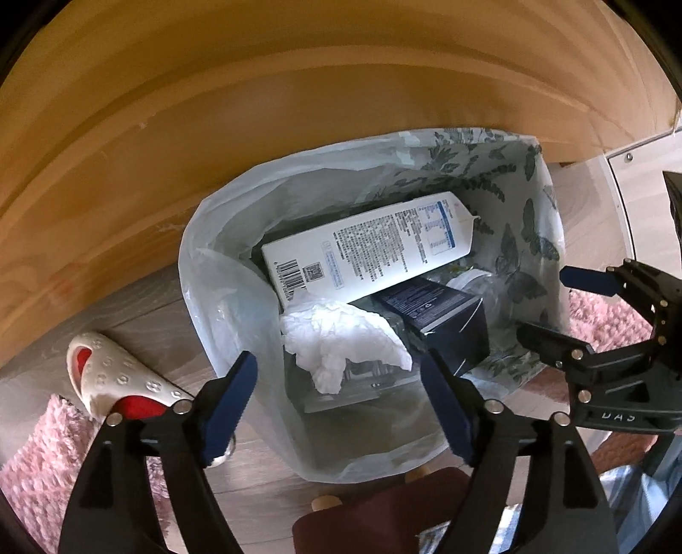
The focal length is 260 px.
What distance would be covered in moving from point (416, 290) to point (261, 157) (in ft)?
0.647

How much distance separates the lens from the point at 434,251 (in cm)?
24.0

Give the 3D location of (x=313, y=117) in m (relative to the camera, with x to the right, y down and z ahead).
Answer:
(-0.010, -0.070, 0.093)

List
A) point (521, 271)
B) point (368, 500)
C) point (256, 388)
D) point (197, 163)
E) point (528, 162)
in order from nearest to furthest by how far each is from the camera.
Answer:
point (197, 163) < point (256, 388) < point (528, 162) < point (521, 271) < point (368, 500)

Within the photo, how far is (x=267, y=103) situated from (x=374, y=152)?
7.0cm

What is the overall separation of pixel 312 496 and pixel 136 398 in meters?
0.289

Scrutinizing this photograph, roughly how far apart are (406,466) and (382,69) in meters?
0.209

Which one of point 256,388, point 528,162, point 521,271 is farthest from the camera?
point 521,271

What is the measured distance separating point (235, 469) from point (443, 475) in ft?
0.937

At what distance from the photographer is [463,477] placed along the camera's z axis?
0.239 metres

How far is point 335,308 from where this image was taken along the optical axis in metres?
0.185

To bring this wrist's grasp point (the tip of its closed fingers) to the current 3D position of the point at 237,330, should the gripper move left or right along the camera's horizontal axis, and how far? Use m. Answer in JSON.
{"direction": "left", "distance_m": 0.047}

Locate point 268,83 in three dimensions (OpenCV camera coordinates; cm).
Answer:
(-2.2, -6.6, 6.4)

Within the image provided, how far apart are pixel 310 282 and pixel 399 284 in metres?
0.105

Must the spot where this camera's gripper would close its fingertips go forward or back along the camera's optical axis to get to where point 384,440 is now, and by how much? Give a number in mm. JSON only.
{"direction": "forward", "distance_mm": 26}

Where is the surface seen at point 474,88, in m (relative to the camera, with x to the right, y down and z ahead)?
(0.069, -0.099, 0.090)

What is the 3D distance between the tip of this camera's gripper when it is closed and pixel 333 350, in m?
0.029

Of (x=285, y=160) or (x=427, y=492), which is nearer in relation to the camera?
(x=285, y=160)

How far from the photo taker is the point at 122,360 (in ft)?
0.773

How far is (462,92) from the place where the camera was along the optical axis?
0.093m

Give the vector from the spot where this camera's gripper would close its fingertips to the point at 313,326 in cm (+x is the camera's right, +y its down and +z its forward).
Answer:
(-1.6, -0.8, 4.4)

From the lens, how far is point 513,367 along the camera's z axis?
0.578ft

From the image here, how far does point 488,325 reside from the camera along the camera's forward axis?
10.03 inches

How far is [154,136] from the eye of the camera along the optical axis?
6.2 cm

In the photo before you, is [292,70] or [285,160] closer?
[292,70]

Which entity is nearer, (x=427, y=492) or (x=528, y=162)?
(x=528, y=162)

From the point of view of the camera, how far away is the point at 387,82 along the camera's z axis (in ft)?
0.262
